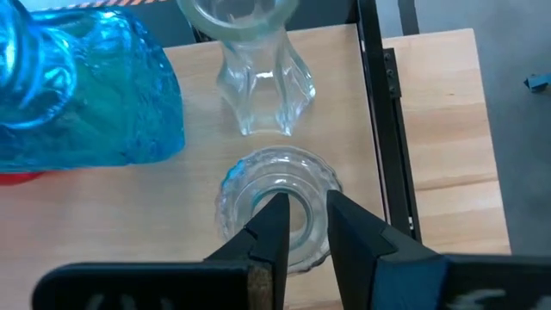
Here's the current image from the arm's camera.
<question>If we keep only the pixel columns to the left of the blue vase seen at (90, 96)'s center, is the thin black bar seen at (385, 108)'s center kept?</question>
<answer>no</answer>
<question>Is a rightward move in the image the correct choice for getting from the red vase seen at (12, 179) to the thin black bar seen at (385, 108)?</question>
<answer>yes</answer>
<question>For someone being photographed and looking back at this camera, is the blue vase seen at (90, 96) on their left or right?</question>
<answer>right</answer>
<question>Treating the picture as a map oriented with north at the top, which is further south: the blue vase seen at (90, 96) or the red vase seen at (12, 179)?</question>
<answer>the red vase</answer>
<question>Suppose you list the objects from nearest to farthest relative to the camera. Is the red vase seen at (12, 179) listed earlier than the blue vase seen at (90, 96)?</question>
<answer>no</answer>
